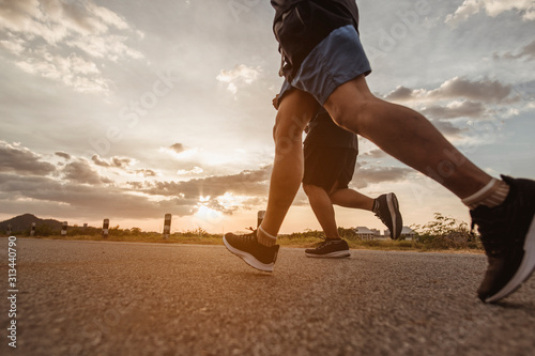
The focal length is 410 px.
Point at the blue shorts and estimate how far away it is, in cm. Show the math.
Location: (330, 65)
Opposite edges: (278, 102), (360, 41)
Span in the image = √((360 - 278)² + (102 - 41)²) = 102 px
Real span ≈ 35.9 cm
Distance = focal length × real span / span in the image = 410 × 35.9 / 102 = 144.3 cm
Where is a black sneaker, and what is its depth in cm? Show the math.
Location: (251, 250)
Opposite edges: (224, 236), (274, 262)
Span in the image = √((274 - 224)² + (262 - 236)²) = 56 px
Real span ≈ 24.6 cm
Distance = focal length × real span / span in the image = 410 × 24.6 / 56 = 180.1 cm
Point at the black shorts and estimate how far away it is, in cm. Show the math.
Location: (329, 167)
Opposite edges: (305, 168), (354, 165)
Span in the image = √((354 - 305)² + (168 - 165)²) = 49 px
Real span ≈ 32.2 cm
Distance = focal length × real span / span in the image = 410 × 32.2 / 49 = 269.4 cm
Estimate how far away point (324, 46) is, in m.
1.478
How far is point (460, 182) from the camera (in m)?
1.220
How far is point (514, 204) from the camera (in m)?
1.176
